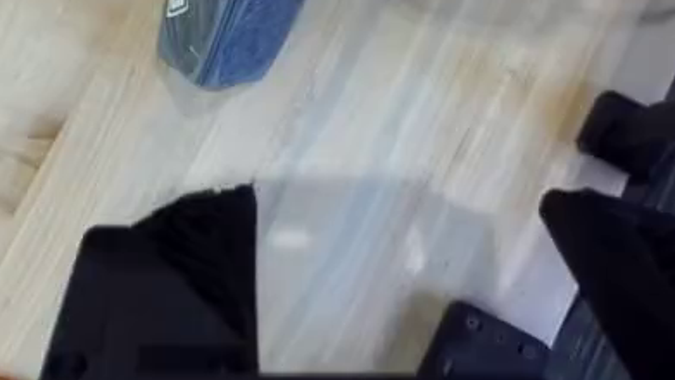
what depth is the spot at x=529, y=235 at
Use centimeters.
It's 44.3 cm away.

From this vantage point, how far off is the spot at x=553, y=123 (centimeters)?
45.0 cm from the camera.

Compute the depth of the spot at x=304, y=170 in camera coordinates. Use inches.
16.8 in, roughly.

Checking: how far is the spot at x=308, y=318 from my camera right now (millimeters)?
That's 422 mm.

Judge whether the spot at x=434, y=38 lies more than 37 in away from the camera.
No.

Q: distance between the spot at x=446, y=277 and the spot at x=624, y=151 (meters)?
Somewhere around 0.141 m.

